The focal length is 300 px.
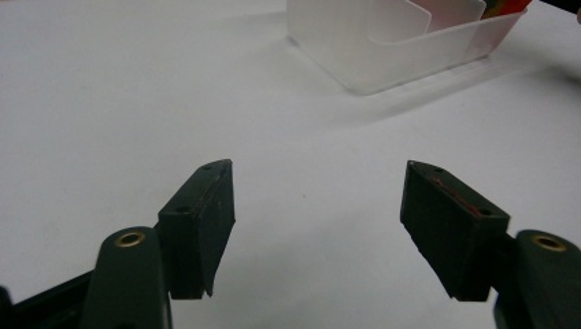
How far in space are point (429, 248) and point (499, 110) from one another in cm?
24.7

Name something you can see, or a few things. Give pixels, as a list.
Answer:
- clear bin (382, 47)

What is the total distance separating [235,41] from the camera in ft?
0.973

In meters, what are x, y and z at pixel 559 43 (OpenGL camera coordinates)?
(0.348, 0.160, -0.382)

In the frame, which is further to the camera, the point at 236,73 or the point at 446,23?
the point at 446,23

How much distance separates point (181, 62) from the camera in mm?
263

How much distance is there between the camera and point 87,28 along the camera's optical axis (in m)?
0.285

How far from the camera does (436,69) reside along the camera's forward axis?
0.938 ft

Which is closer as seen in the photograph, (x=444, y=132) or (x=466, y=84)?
(x=444, y=132)

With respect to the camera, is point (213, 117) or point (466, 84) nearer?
point (213, 117)

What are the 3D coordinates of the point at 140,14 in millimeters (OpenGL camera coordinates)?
(-162, 163, -314)

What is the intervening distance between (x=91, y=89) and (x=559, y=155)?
0.373 meters

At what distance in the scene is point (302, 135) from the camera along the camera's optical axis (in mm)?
217

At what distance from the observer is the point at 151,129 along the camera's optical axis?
0.674 ft

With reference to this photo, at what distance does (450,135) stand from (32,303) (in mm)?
257

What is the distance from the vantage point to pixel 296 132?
219 mm

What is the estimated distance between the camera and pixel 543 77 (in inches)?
12.46

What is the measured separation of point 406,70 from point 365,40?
0.064 metres
